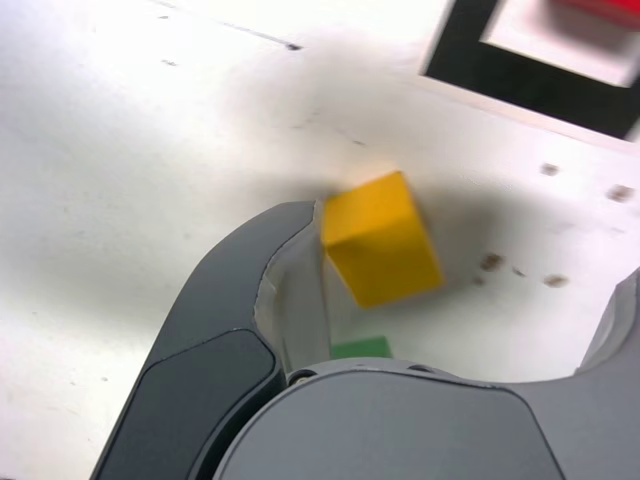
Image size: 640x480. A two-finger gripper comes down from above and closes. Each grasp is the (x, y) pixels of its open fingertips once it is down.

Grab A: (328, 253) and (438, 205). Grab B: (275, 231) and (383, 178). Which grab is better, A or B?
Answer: A

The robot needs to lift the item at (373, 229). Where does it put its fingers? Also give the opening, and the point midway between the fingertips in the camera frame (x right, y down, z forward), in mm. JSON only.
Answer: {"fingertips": [[323, 250], [443, 207]], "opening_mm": 62, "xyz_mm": [31, -5, 190]}

